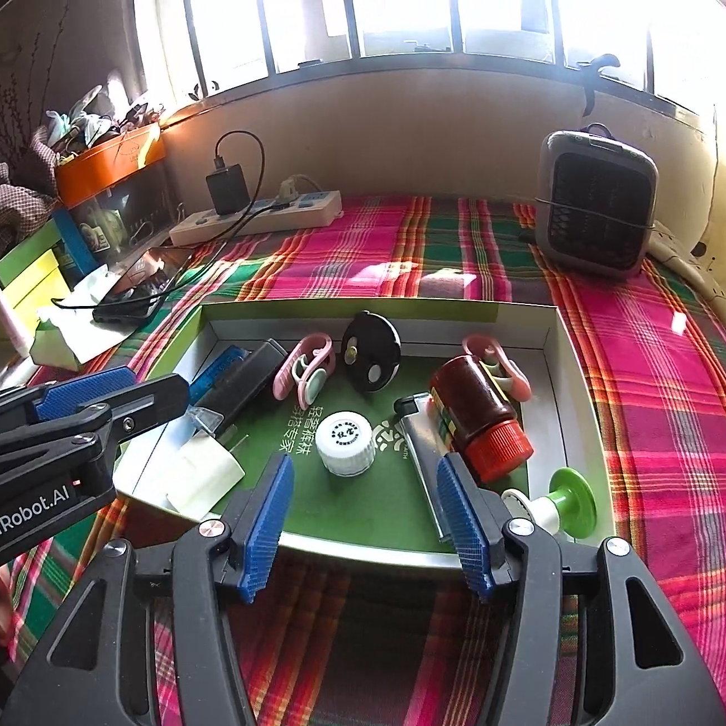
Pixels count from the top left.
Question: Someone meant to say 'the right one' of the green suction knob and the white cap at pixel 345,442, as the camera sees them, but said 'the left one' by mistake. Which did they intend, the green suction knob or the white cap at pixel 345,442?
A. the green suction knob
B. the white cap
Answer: A

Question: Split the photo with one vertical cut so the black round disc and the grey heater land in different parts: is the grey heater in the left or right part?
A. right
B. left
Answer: A

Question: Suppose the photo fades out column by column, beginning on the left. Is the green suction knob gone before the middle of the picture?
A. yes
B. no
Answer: B

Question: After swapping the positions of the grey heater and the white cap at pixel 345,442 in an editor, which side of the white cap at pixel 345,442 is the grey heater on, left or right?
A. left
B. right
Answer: A

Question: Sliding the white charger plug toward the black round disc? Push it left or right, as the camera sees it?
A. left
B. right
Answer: B

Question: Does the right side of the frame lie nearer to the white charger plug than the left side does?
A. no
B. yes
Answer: A

